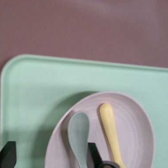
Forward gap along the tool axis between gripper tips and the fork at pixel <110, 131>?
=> approximately 9.6 centimetres
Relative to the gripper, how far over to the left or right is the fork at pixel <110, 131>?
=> right 8.4 centimetres
